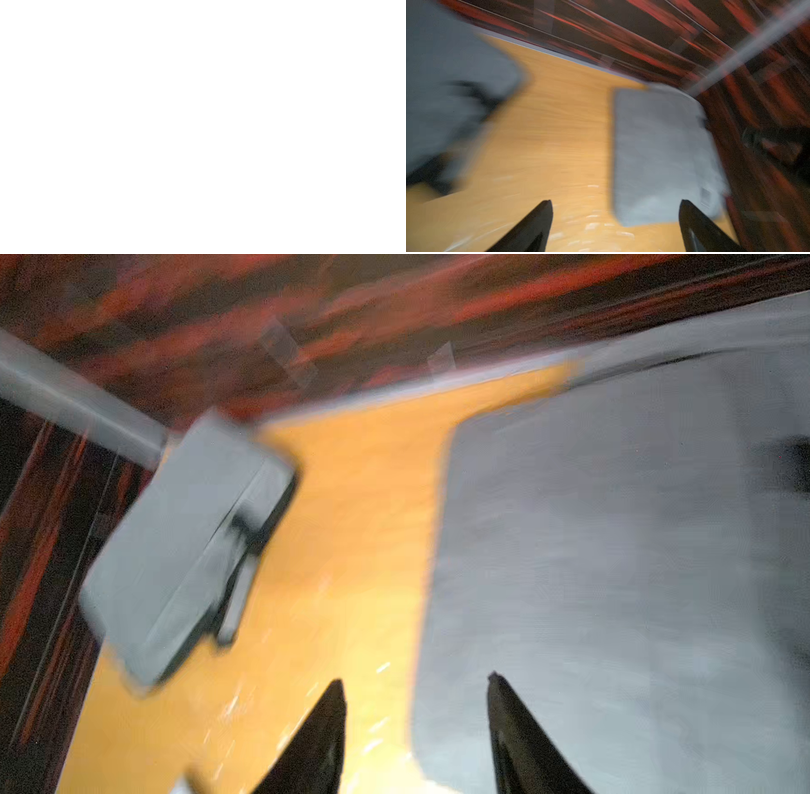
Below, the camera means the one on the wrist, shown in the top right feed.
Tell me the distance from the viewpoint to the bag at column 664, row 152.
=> Roughly 43.5 centimeters.
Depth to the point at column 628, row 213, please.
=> The camera is 33.4 centimeters from the point at column 628, row 213.
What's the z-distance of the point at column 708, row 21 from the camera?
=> The depth is 44.6 centimeters.
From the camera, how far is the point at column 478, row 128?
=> The depth is 27.7 centimeters.
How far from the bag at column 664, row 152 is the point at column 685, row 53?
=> Around 38.3 centimeters.
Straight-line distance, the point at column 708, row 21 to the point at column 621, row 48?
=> 27.8 centimeters or so.
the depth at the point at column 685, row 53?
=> Its depth is about 54.9 centimeters.
